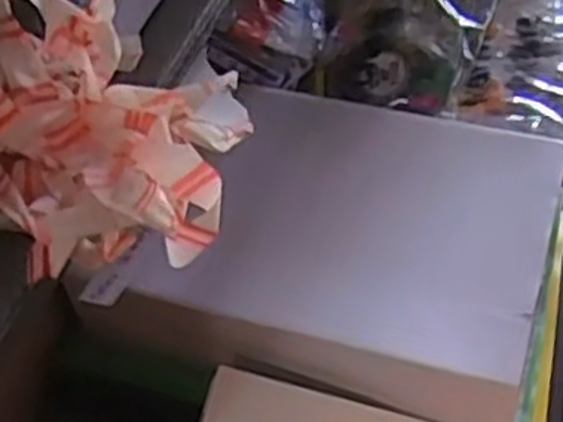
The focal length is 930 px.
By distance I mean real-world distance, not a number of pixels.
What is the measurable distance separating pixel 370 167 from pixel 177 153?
1.008 feet

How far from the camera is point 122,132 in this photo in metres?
0.38

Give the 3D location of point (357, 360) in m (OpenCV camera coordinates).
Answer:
(0.045, 0.088, 0.558)

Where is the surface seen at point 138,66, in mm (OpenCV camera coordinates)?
(-65, -66, 426)

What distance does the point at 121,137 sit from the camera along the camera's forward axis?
0.38 m

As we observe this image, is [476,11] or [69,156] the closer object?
[69,156]

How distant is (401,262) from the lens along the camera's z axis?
0.59 meters

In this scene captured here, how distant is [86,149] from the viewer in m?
0.38

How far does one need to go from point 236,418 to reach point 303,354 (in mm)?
56

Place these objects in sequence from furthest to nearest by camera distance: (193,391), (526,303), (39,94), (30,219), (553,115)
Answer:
1. (553,115)
2. (193,391)
3. (526,303)
4. (39,94)
5. (30,219)

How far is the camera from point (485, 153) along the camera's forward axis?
64.6cm

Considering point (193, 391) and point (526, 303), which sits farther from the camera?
point (193, 391)

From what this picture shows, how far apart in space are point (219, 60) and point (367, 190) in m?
0.18

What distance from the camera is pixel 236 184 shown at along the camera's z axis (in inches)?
25.08

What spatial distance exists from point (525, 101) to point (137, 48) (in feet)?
1.20

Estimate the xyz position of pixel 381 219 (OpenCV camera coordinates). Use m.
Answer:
(0.065, 0.005, 0.612)

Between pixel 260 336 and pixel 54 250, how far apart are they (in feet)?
0.85

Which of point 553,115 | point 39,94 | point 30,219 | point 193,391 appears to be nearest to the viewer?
point 30,219

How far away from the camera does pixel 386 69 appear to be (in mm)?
711

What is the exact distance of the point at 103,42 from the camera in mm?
394

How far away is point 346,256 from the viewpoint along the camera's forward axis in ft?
1.97

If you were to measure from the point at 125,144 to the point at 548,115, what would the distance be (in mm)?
407

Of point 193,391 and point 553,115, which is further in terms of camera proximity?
point 553,115
